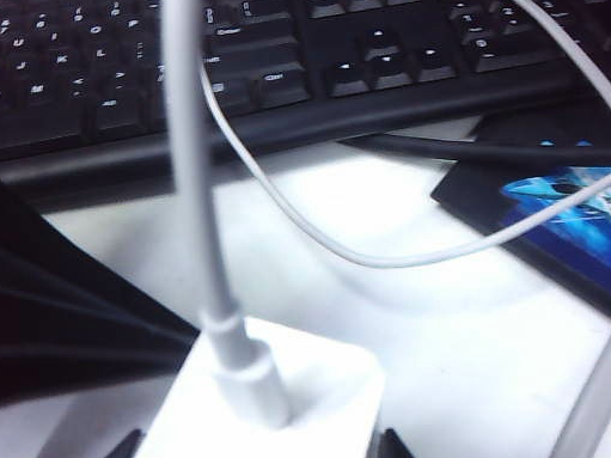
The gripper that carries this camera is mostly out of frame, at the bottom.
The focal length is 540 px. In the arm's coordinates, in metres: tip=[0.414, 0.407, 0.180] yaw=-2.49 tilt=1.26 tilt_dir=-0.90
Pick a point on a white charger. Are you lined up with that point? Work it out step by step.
White charger: at (273, 450)
Where the gripper would land if lowered straight down: (263, 443)
Error right in the picture ≈ 0.004 m
Error up in the picture ≈ -0.005 m
Picture right, in the arm's axes = (cos(yaw), sin(yaw)) = (cos(-2.49), sin(-2.49)) = (-0.795, -0.606)
Picture up, in the arm's axes = (-sin(yaw), cos(yaw)) = (0.606, -0.795)
Move = error right × picture right + error up × picture up = 0.004 × (-0.795, -0.606) + (-0.005) × (0.606, -0.795) = (-0.006, 0.002) m
Target = tip + move = (0.414, 0.407) + (-0.006, 0.002) = (0.408, 0.409) m
Length of the move = √((-0.006)² + 0.002²) = 0.006 m
Lined up (within 0.02 m)? 0.006 < 0.02, so yes
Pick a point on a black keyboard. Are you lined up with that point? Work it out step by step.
Black keyboard: at (285, 43)
Where the gripper would land if lowered straight down: (263, 443)
Error right in the picture ≈ -0.011 m (as if seen from straight overhead; perspective puts the point's pixel right of the landing spot)
Error up in the picture ≈ 0.196 m
Picture right, in the arm's axes = (cos(yaw), sin(yaw)) = (cos(-2.49), sin(-2.49)) = (-0.795, -0.606)
Picture up, in the arm's axes = (-sin(yaw), cos(yaw)) = (0.606, -0.795)
Move = error right × picture right + error up × picture up = -0.011 × (-0.795, -0.606) + 0.196 × (0.606, -0.795) = (0.128, -0.149) m
Target = tip + move = (0.414, 0.407) + (0.128, -0.149) = (0.542, 0.258) m
Length of the move = √(0.128² + (-0.149)²) = 0.196 m
Lined up (within 0.02 m)? 0.196 ≥ 0.02, so no
